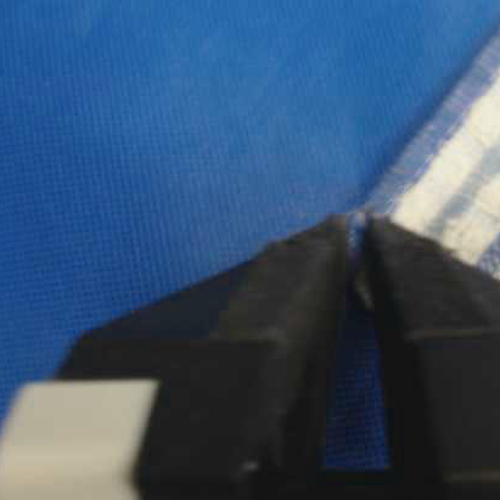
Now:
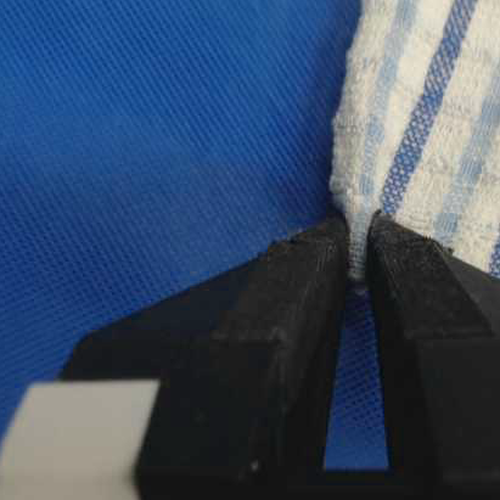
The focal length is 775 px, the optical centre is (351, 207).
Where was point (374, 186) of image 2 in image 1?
moved
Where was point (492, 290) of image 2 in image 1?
on the gripper
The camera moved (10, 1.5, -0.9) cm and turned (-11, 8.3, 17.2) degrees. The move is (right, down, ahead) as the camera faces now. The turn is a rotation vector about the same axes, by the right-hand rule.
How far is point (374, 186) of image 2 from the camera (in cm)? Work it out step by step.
In image 1: it moved, so can't triangulate
Estimated depth ≈ 16.8 cm
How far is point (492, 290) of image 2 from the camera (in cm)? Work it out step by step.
In image 1: it moves with the camera, so can't triangulate
Estimated depth ≈ 10.0 cm
